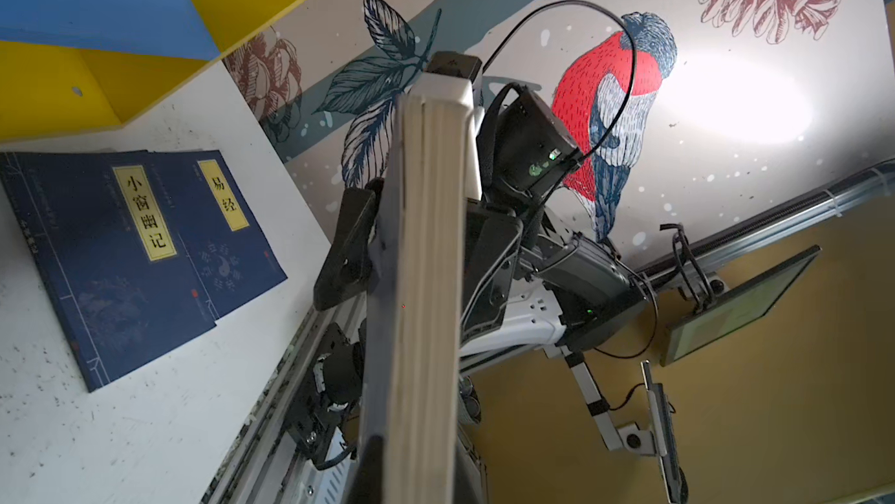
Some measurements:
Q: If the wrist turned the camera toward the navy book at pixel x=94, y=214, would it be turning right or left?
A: left
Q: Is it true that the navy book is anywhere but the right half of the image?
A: yes
